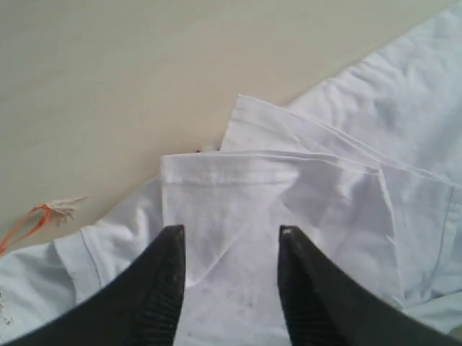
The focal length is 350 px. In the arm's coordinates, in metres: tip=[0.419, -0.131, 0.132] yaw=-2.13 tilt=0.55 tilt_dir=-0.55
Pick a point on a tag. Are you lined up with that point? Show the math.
Tag: at (47, 211)
Going straight down, the gripper lands at: (232, 237)
Offset right in the picture ≈ -0.142 m
Offset up in the picture ≈ 0.020 m
Picture right, in the arm's axes = (cos(yaw), sin(yaw)) = (cos(-2.13), sin(-2.13)) = (-0.531, -0.848)
Picture up, in the arm's axes = (-sin(yaw), cos(yaw)) = (0.848, -0.531)
Move = offset right * picture right + offset up * picture up = -0.142 * (-0.531, -0.848) + 0.020 * (0.848, -0.531) = (0.092, 0.110) m
Goal = tip + move = (0.419, -0.131) + (0.092, 0.110) = (0.511, -0.021) m
Distance to move = sqrt(0.092^2 + 0.110^2) = 0.143 m
Lined up (within 0.02 m)? 0.143 >= 0.02, so no
